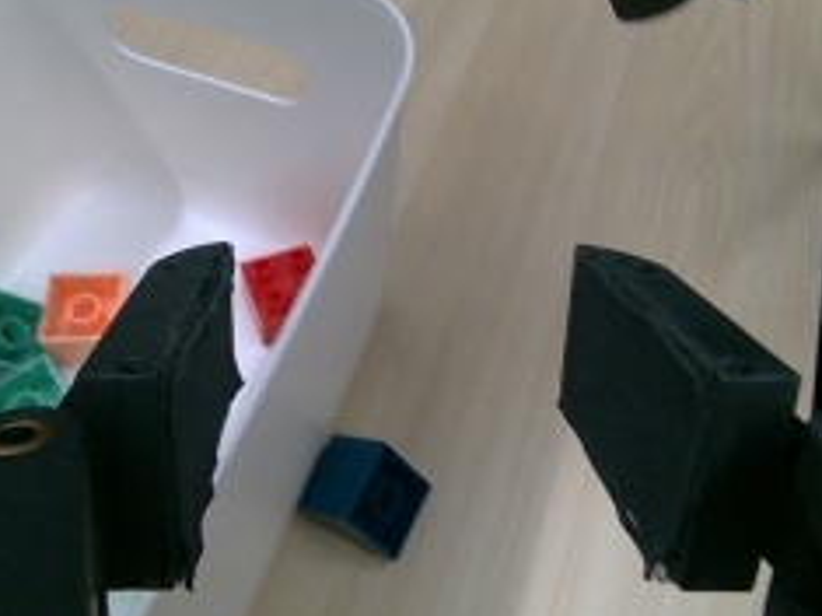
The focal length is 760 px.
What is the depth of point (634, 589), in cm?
27.5
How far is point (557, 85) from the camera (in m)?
0.407
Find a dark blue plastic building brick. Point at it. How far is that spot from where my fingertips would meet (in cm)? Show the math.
Where the fingertips would meet: at (403, 320), depth ≈ 11.4 cm
Dark blue plastic building brick: at (369, 488), depth ≈ 27.4 cm
Ahead = object depth − fingertip depth = 27.4 − 11.4 = 16.0 cm
Right of the fingertips ≈ 0.1 cm
Down from the fingertips ≈ 7.1 cm
Distance = √(ahead² + right² + down²) = √(16.0² + 0.1² + 7.1²) = 17.5 cm
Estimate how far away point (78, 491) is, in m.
0.063
